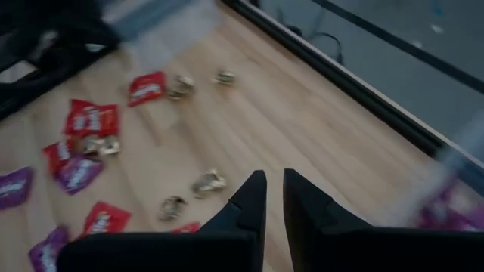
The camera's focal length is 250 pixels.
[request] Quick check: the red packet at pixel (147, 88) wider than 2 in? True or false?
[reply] True.
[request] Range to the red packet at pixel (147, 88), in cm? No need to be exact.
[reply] 51
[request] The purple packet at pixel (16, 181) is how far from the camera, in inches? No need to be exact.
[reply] 18
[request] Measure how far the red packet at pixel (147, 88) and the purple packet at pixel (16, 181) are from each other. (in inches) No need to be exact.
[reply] 12
